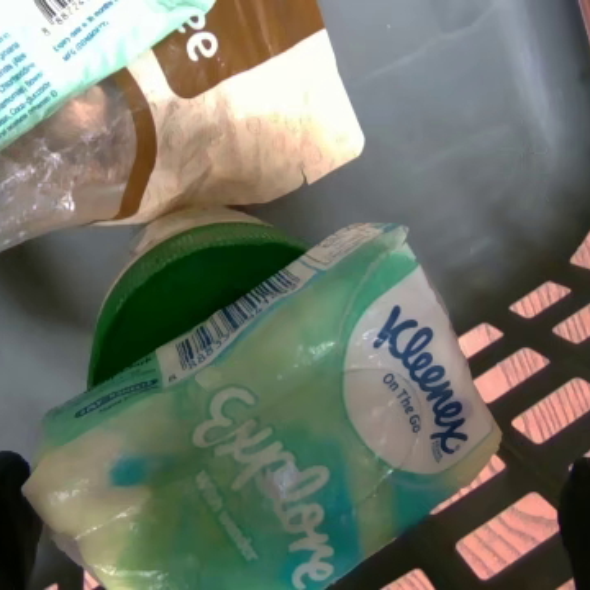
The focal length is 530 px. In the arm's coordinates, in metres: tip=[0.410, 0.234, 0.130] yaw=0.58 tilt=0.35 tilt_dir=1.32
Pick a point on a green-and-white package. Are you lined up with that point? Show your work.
Green-and-white package: pixel (281, 440)
Where the gripper would land: (283, 484)
Gap right in the picture ~ -0.003 m
Gap up in the picture ~ 0.014 m
Picture right, in the arm's axes = (cos(yaw), sin(yaw)) = (cos(0.58), sin(0.58)) = (0.836, 0.548)
Picture up, in the arm's axes = (-sin(yaw), cos(yaw)) = (-0.548, 0.836)
Move = gap right * picture right + gap up * picture up = -0.003 * (0.836, 0.548) + 0.014 * (-0.548, 0.836) = (-0.010, 0.010) m
Goal = tip + move = (0.410, 0.234) + (-0.010, 0.010) = (0.400, 0.244) m
Length of the move = sqrt((-0.010)**2 + 0.010**2) = 0.014 m
Lined up (within 0.02 m)? 0.014 < 0.02, so yes
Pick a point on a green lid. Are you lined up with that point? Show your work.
Green lid: pixel (215, 261)
Where the gripper would land: (283, 484)
Gap right in the picture ~ -0.008 m
Gap up in the picture ~ 0.037 m
Picture right, in the arm's axes = (cos(yaw), sin(yaw)) = (cos(0.58), sin(0.58)) = (0.836, 0.548)
Picture up, in the arm's axes = (-sin(yaw), cos(yaw)) = (-0.548, 0.836)
Move = gap right * picture right + gap up * picture up = -0.008 * (0.836, 0.548) + 0.037 * (-0.548, 0.836) = (-0.027, 0.027) m
Goal = tip + move = (0.410, 0.234) + (-0.027, 0.027) = (0.383, 0.261) m
Length of the move = sqrt((-0.027)**2 + 0.027**2) = 0.038 m
Lined up (within 0.02 m)? 0.038 >= 0.02, so no
